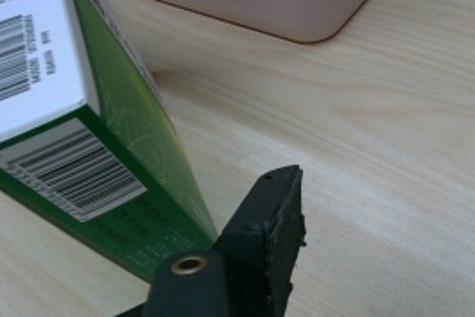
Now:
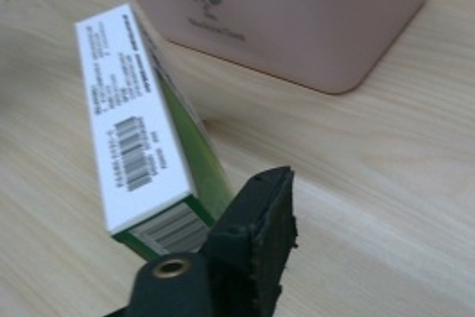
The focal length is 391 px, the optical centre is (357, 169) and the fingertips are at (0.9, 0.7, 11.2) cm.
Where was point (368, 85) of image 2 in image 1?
[346, 34]
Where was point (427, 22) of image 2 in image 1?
out of view
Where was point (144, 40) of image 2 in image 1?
out of view
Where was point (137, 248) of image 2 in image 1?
[7, 186]
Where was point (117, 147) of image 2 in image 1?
out of view
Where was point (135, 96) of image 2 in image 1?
out of view
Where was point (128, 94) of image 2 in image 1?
out of view
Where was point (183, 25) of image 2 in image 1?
out of view
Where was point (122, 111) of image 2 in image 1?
[5, 10]
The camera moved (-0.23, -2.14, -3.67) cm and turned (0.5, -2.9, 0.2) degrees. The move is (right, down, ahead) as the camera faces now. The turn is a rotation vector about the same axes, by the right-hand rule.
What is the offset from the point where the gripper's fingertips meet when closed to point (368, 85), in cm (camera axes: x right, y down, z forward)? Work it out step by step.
Same point in image 1: (346, 34)
Lens distortion: small
Without the rotation = (346, 34) rotated by (-0.5, 2.9, -0.2) degrees = (365, 38)
Parallax in y = 38 - 85 = -47 px
Pixels from centre = 38 - 169 = -131 px
Depth = (focal length * move down - pixels from centre * move ahead) / parallax = (391 * (-2.14) - (-131) * (-3.67)) / (-47) = (-836.74 - 480.77) / (-47) = -1317.51 / (-47) = 28.0 cm
Right of the camera = (x - centre x) * depth / focal length = (368 - 357) * 28.0 / 391 = 0.8 cm
Down from the camera = (y - centre y) * depth / focal length = (85 - 169) * 28.0 / 391 = -6.0 cm
From the fingertips = (right, down, depth) - fingertips = (0.8, -6.0, 28.0) - (0.9, 0.7, 11.2) = (-0.1, -6.7, 16.8) cm
Between the fingers? no
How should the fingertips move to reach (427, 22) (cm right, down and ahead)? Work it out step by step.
Same point in image 1: out of view, so can't triangulate
Estimated depth: about 31.5 cm
Right of the camera = (x - centre x) * depth / focal length = (427 - 357) * 31.5 / 391 = 5.6 cm
Down from the camera = (y - centre y) * depth / focal length = (22 - 169) * 31.5 / 391 = -11.8 cm
From the fingertips = (right, down, depth) - fingertips = (5.6, -11.8, 31.5) - (0.9, 0.7, 11.2) = (4.7, -12.5, 20.3) cm
Between the fingers? no
